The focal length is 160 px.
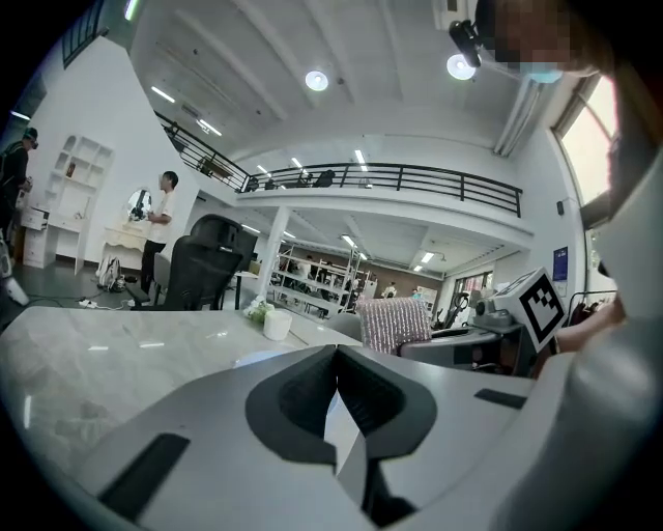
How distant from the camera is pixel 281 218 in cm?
359.9

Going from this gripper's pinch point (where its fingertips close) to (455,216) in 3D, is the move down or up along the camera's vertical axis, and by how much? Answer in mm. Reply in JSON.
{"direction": "up", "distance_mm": 942}

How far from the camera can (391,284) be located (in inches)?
224.41

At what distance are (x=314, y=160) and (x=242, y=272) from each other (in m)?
3.844

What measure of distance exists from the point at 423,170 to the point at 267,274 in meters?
4.191

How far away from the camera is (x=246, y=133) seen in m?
3.460

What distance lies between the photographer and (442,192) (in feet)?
8.392

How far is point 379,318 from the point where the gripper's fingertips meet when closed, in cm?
7.6

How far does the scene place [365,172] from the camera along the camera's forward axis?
3189mm

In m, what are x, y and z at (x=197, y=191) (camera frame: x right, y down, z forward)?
(-2.974, -1.685, 2.539)

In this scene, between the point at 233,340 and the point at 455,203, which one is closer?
the point at 233,340

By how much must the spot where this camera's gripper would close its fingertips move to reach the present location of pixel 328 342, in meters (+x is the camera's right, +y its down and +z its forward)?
(-0.034, 0.277, 0.551)

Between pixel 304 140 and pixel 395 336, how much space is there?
16.317ft

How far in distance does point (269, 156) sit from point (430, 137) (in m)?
4.496

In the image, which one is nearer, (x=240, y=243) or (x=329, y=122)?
(x=240, y=243)

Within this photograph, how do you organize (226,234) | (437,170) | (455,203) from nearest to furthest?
(226,234)
(455,203)
(437,170)

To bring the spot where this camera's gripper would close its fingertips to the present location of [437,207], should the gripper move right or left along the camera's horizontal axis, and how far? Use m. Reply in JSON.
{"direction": "right", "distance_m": 1.752}

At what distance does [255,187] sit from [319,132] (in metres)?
2.733

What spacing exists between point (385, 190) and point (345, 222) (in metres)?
1.634

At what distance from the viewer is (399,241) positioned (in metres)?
4.257

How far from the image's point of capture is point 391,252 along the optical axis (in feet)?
16.894

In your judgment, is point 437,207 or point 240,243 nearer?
point 240,243

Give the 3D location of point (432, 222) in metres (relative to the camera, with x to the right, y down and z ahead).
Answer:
(1.648, -0.785, 2.332)

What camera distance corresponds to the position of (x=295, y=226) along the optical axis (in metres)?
5.099

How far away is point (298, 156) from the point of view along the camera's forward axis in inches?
153.94

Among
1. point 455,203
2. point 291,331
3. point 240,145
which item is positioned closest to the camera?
point 291,331

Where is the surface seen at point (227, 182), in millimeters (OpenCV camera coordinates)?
(-3478, -2826, 4112)
